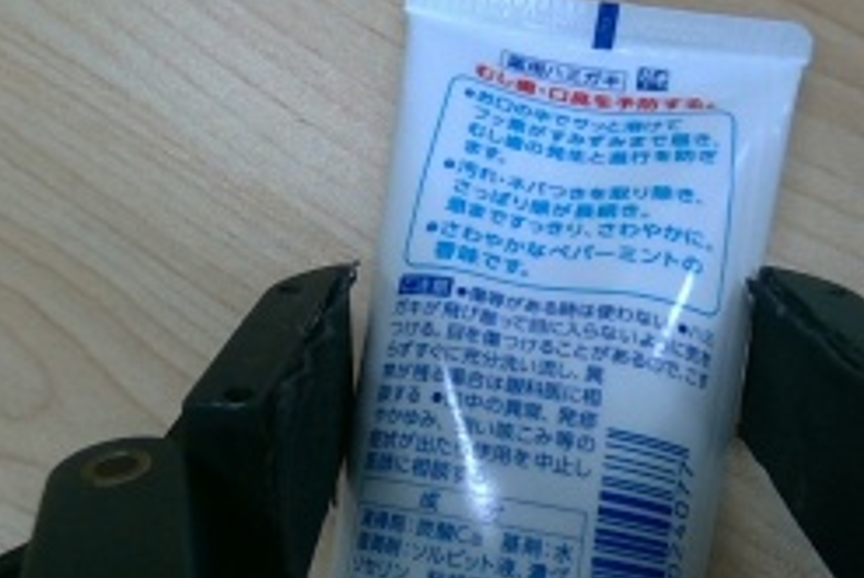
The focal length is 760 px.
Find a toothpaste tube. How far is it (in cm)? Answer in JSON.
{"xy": [596, 110], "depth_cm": 9.3}
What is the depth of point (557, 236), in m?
0.085
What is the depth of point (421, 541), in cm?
9.0
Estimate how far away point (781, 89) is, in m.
0.096
